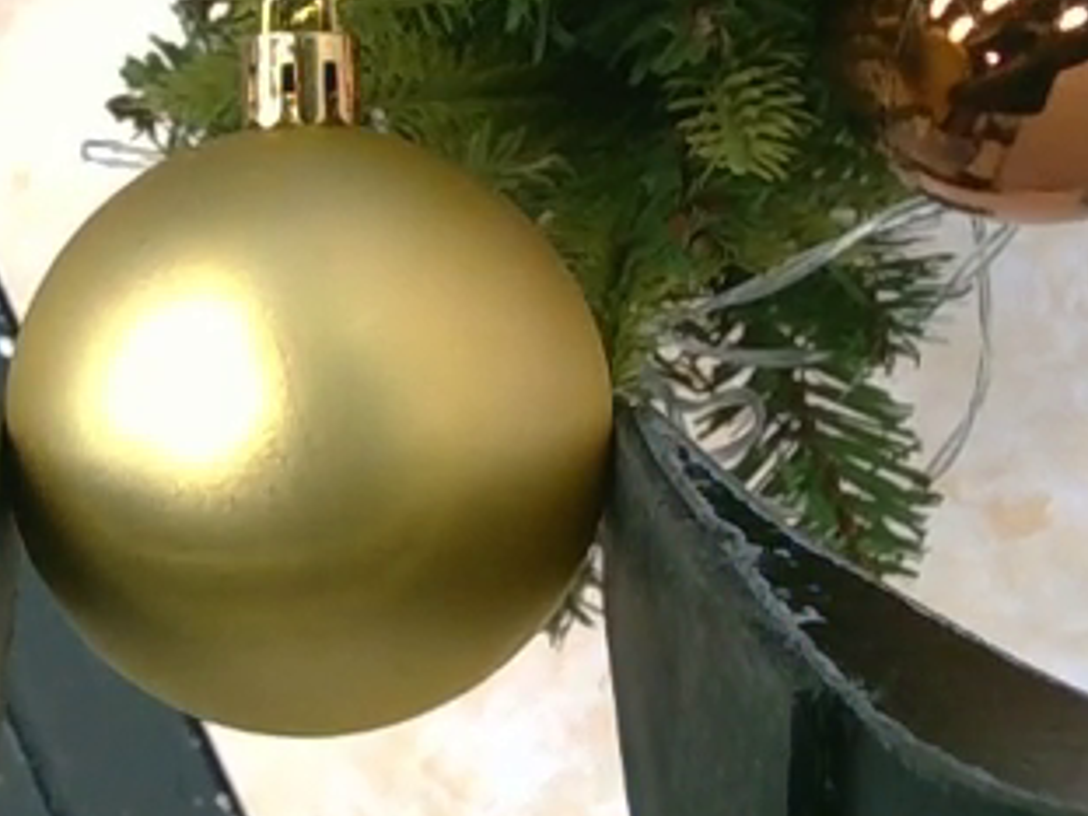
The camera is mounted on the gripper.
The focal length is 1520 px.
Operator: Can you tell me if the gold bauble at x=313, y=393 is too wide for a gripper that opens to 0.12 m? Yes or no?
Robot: No
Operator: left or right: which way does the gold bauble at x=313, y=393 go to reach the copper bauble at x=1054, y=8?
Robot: right
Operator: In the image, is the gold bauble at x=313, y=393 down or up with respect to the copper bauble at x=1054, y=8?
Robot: down
